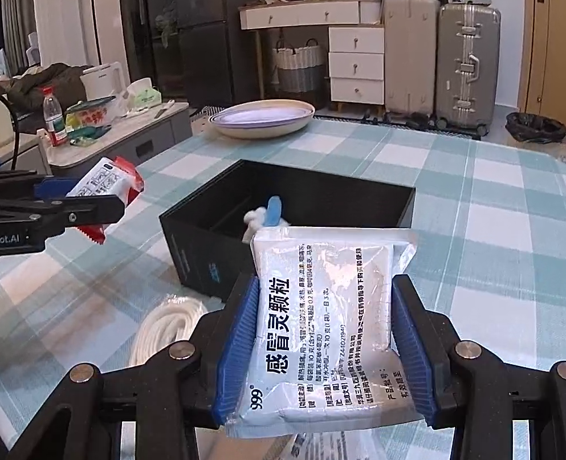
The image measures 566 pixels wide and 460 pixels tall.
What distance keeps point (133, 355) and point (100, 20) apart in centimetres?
372.2

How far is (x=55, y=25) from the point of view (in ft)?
8.338

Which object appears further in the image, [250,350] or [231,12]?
[231,12]

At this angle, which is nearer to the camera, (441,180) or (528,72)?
(441,180)

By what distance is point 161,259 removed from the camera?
0.345 m

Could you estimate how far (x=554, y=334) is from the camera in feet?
0.679

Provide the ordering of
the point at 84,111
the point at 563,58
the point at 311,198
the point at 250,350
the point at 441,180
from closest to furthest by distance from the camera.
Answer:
the point at 250,350 < the point at 311,198 < the point at 441,180 < the point at 84,111 < the point at 563,58

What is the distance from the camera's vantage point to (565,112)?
168.1 cm

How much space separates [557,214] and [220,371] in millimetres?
433

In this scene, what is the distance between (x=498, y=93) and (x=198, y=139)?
7.120ft

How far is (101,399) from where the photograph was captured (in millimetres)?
71

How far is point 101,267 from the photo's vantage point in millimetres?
340

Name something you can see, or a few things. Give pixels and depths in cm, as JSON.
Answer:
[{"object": "white sachet", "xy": [325, 317], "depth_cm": 11.5}]

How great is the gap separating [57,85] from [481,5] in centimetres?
243.9

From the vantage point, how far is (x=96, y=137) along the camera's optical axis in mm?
1060

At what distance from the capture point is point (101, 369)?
0.233 meters

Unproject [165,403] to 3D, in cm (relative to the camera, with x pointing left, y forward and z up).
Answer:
(2.7, 6.7, -3.8)

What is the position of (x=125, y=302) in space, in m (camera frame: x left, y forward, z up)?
(0.146, 0.296, -0.069)
